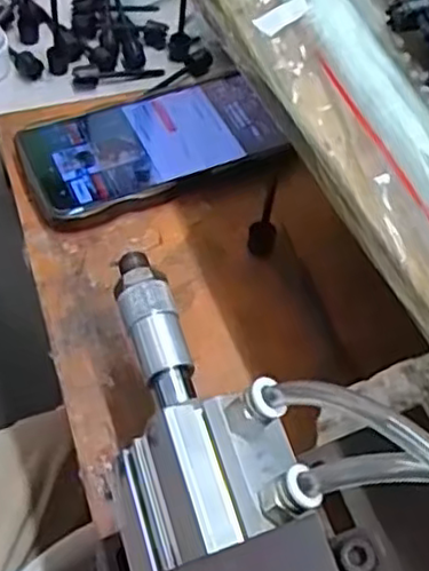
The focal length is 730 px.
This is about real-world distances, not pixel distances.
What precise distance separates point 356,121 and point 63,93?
0.850ft

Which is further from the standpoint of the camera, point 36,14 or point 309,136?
point 36,14

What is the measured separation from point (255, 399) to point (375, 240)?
7.0 centimetres

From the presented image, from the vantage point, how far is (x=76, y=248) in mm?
412

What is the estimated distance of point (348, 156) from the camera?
0.279 metres

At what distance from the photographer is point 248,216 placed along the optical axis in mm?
433

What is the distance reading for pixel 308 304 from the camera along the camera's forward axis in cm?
40.7

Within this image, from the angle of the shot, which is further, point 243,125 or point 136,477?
point 243,125

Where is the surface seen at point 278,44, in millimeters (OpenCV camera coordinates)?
(28, -104, 312)

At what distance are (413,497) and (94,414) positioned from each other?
5.96 inches

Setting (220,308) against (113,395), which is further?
(220,308)

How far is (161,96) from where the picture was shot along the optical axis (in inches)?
18.37

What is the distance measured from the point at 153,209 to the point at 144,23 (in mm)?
162

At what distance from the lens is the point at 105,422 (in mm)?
359

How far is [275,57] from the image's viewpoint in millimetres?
311

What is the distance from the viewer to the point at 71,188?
0.420m

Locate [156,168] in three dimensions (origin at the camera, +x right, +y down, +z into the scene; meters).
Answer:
(-0.035, -0.071, 0.438)

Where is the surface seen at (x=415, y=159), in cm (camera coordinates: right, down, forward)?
(7.2, -4.5, 26.3)

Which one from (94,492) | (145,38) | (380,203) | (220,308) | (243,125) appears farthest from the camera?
(145,38)

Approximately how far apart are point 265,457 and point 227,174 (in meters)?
0.220

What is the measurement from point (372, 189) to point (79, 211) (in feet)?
0.646

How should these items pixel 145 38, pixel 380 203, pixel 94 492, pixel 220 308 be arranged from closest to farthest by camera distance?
1. pixel 380 203
2. pixel 94 492
3. pixel 220 308
4. pixel 145 38

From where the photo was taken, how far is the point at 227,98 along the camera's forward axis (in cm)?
47.1
